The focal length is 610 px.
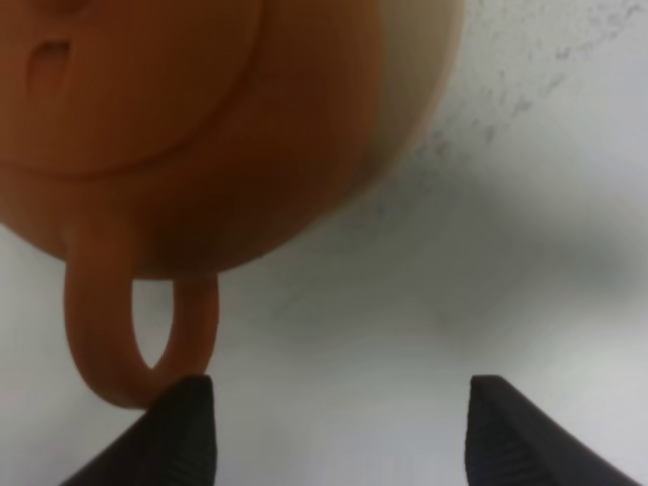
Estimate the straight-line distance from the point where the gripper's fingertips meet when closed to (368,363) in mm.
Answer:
51

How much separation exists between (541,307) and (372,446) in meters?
0.061

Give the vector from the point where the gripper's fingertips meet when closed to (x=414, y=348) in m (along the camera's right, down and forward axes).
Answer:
(0.021, -0.001, 0.048)

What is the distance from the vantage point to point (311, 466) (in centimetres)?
17.9

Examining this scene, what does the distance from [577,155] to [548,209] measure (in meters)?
0.016

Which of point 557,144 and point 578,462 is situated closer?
point 578,462

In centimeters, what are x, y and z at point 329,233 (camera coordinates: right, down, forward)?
(0.0, -0.3, 17.3)

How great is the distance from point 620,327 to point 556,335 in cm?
1.6

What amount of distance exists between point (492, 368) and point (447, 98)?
0.243 feet

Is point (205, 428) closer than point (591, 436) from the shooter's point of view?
Yes

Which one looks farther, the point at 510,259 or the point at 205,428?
the point at 510,259

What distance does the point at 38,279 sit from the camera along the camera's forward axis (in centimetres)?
18.9

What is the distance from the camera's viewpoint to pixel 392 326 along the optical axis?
172 millimetres

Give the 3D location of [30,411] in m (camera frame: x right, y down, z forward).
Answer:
(-0.093, 0.052, 0.193)

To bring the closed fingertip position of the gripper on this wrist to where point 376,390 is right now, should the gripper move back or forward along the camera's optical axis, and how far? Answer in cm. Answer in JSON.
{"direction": "forward", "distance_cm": 5.1}

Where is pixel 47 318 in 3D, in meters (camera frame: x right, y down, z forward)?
(-0.086, 0.022, 0.190)

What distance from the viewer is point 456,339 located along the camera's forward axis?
17.0 cm

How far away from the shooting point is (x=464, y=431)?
0.171 meters

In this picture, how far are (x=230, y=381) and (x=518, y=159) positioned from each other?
0.103 m

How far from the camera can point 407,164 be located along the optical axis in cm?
16.8

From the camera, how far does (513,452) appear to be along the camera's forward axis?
0.097 meters

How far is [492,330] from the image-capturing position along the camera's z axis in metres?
0.168

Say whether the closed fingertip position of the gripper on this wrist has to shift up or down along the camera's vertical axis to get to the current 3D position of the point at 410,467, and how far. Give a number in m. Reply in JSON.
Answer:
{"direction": "down", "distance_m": 0.032}

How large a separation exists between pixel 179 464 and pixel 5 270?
4.86 inches

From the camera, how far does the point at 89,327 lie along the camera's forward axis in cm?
11.5
